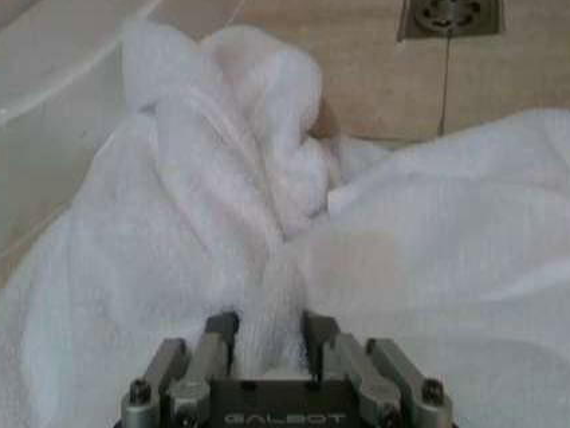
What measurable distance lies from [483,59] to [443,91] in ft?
0.154

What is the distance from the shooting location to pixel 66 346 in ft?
0.723

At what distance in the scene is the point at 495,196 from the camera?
0.231m

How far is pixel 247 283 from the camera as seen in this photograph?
201mm

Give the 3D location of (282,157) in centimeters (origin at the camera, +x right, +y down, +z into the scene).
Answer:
(-0.2, -2.7, 26.9)

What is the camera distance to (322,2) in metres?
0.505

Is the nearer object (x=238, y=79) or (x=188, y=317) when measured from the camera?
(x=188, y=317)

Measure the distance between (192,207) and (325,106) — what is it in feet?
0.684

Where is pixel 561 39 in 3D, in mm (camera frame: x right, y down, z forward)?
(238, -113, 389)

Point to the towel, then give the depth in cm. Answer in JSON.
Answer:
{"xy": [219, 208], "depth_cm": 22.6}

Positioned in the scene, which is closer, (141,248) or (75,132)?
(141,248)

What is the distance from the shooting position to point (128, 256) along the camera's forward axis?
220mm

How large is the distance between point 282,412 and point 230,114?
0.160 m

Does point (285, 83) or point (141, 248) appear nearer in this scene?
point (141, 248)

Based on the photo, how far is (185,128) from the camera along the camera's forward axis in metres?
0.250

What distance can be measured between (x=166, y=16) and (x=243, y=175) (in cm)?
28.5

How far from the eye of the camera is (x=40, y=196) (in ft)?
1.305

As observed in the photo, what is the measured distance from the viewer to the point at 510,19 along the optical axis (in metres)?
0.420
